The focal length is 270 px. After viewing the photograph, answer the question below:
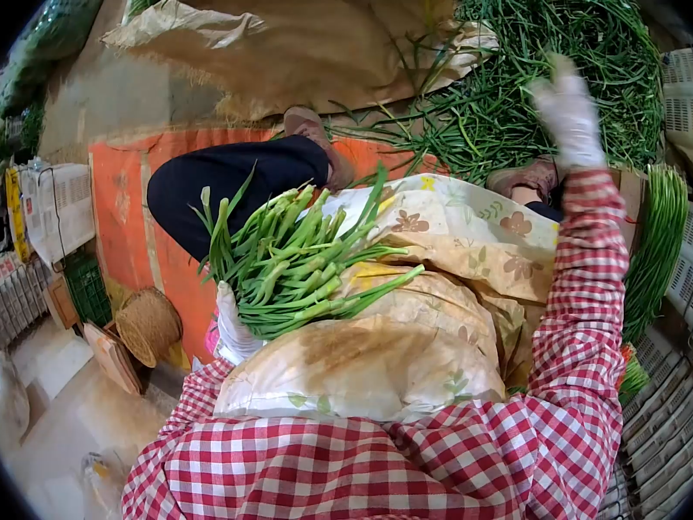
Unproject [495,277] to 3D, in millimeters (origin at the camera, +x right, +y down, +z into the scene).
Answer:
(187, 22, 296)

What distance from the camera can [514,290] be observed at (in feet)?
0.965

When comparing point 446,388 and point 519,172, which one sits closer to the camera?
point 446,388

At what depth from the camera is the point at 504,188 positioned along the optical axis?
0.503m

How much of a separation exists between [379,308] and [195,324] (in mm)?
1025

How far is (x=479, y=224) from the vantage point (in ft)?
1.264

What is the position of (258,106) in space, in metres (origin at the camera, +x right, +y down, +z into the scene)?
(-0.229, -0.397, 0.579)

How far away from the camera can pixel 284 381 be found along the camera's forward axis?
0.189 m

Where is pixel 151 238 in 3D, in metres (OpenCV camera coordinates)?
(-0.807, -0.091, 0.878)

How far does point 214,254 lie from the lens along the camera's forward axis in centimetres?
26.6

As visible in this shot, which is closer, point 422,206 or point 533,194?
point 422,206

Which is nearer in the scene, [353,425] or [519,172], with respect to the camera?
[353,425]

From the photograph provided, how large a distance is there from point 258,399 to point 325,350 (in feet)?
0.235

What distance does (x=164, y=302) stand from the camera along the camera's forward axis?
942 millimetres

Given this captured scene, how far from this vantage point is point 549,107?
19.5 centimetres

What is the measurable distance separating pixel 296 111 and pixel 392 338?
1.798 feet

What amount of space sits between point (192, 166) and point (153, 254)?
873 mm

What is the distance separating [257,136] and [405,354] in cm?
65.8

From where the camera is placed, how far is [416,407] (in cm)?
16.6

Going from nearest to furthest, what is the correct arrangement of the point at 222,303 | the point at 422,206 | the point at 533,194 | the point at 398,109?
the point at 222,303 → the point at 422,206 → the point at 533,194 → the point at 398,109

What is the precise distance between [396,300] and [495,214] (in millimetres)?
327

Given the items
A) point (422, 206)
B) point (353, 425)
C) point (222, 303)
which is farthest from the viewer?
point (422, 206)

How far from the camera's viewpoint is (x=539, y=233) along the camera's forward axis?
0.388 metres
